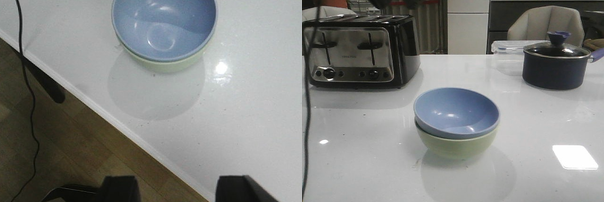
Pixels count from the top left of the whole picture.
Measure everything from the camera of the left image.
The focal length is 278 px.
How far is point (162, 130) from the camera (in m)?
0.38
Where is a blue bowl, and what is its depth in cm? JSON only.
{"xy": [163, 23], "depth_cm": 42.9}
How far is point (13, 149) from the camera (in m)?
1.19
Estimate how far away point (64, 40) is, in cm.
43.5
